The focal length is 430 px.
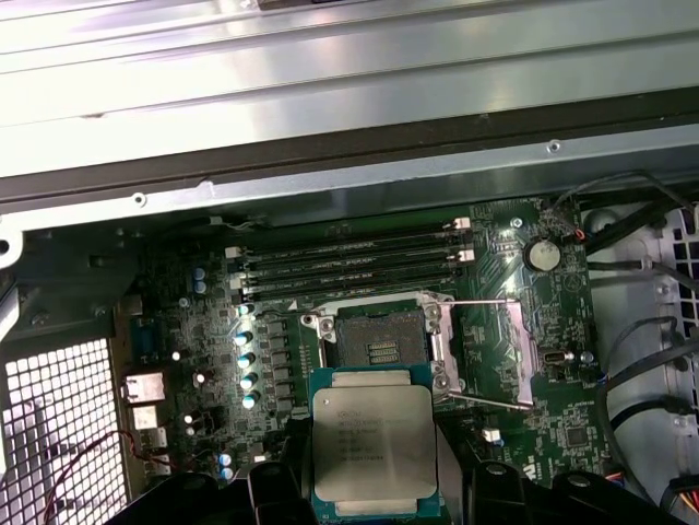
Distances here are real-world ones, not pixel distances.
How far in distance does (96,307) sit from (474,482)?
20.7cm

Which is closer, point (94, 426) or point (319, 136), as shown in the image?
point (319, 136)

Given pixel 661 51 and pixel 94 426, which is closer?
pixel 94 426

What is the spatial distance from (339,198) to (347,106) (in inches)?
4.22

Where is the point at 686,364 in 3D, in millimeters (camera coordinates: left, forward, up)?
(-232, 293, -66)

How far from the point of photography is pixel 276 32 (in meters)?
0.305

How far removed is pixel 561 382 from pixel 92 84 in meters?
0.389

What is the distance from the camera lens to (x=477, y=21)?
0.300 m

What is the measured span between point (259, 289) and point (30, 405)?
0.445ft

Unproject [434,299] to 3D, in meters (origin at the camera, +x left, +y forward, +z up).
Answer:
(-0.056, 0.284, -0.020)

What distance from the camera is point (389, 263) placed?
28.8 cm

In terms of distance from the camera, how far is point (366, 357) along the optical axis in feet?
0.942

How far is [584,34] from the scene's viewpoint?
0.977 feet

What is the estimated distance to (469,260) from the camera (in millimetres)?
279

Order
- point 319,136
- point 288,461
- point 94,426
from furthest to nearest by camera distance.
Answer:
1. point 94,426
2. point 319,136
3. point 288,461

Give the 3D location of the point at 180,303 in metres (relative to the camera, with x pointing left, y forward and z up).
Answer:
(0.114, 0.291, -0.024)

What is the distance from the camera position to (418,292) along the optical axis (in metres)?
0.288

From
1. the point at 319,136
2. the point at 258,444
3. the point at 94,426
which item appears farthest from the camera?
the point at 258,444

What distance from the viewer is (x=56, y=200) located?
144 millimetres

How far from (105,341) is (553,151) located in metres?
0.255

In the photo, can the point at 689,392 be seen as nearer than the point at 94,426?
No

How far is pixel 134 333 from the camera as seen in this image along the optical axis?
280 millimetres

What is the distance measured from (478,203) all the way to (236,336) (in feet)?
0.605
